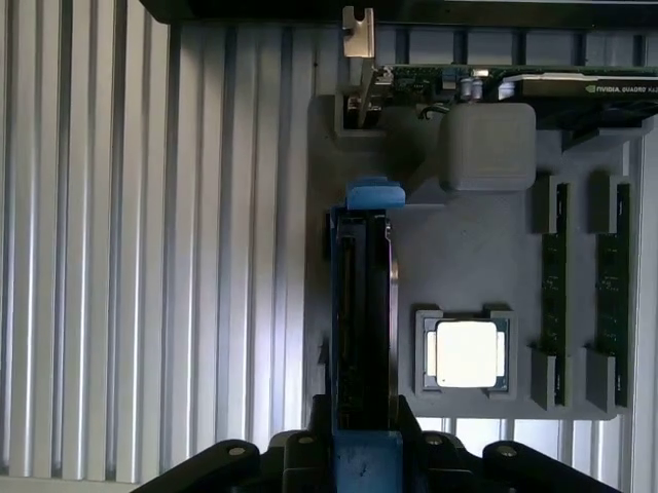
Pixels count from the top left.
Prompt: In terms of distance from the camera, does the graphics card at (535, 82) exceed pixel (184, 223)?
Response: no

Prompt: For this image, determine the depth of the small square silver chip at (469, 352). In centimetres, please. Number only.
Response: 25.8

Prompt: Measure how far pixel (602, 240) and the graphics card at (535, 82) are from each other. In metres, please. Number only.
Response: 0.128

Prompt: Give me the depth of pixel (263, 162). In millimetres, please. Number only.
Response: 281

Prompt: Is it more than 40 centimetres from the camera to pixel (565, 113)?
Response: no

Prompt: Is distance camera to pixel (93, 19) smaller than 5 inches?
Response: no

